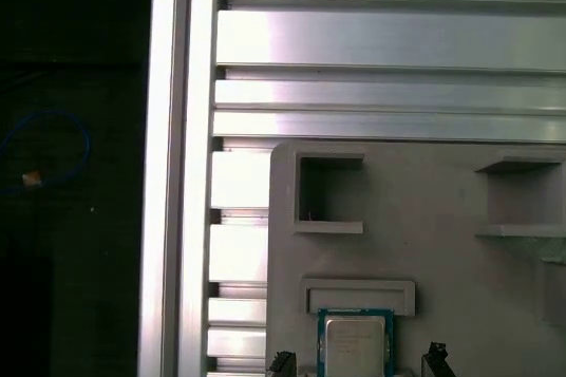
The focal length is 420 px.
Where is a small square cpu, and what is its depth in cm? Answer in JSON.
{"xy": [355, 340], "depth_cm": 20.5}
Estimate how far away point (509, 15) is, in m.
0.23
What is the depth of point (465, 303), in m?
0.22
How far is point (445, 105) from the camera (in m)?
0.23
